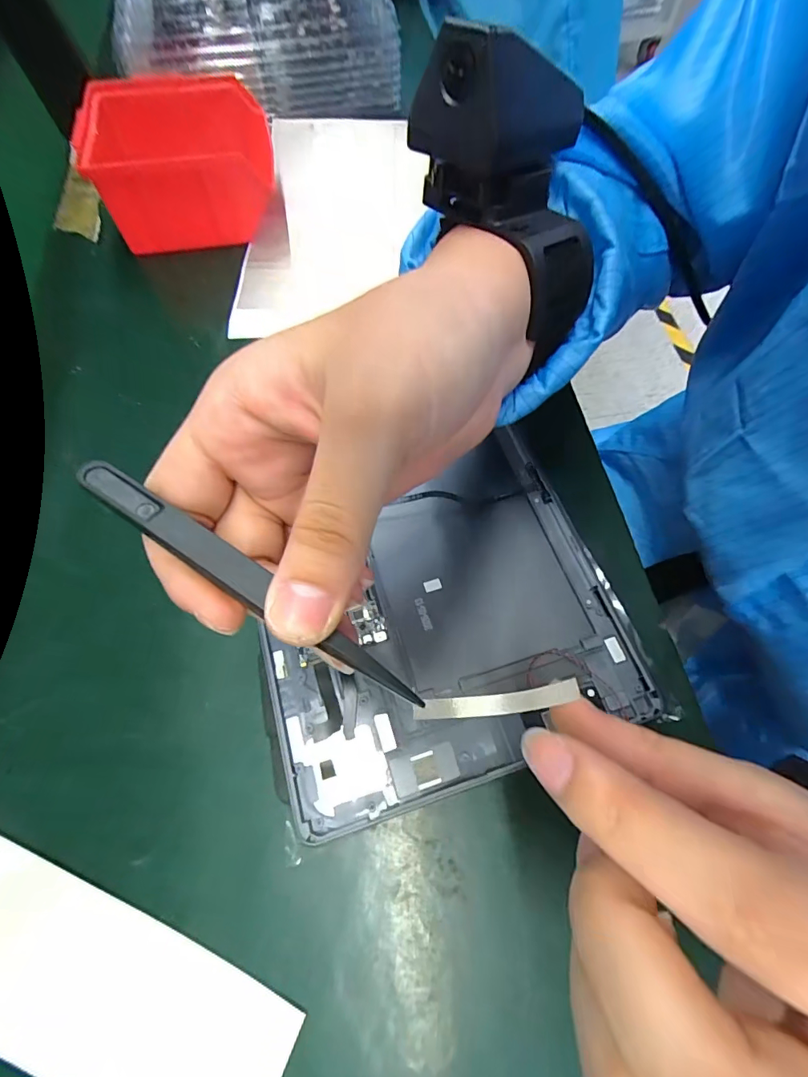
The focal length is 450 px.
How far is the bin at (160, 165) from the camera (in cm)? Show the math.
Edges: (75, 165), (275, 165)
Physical size parallel to the image plane ≈ 16.3 cm
Apparent size = 275 − 75 = 200 px
Depth = focal length × physical size ÷ apparent size = 450 × 16.3 ÷ 200 = 36.7 cm
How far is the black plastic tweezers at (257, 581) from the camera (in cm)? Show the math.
Edges: (86, 463), (423, 706)
Physical size parallel to the image plane ≈ 11.1 cm
Apparent size = √((423 − 86)² + (706 − 463)²) = 415 px
Depth = focal length × physical size ÷ apparent size = 450 × 11.1 ÷ 415 = 12.0 cm
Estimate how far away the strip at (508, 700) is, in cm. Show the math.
Edges: (414, 715), (580, 691)
Physical size parallel to the image plane ≈ 4.4 cm
Apparent size = √((580 − 414)² + (715 − 691)²) = 168 px
Depth = focal length × physical size ÷ apparent size = 450 × 4.4 ÷ 168 = 11.8 cm
